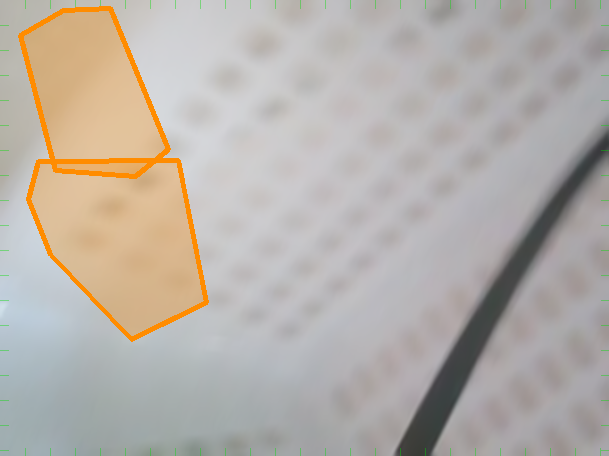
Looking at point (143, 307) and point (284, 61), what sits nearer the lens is point (284, 61).
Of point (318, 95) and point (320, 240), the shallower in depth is point (318, 95).
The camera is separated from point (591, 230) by two hundred twelve millimetres.
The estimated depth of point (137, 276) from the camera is two hundred fourteen millimetres.
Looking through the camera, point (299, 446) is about two hundred thirty-seven millimetres away.
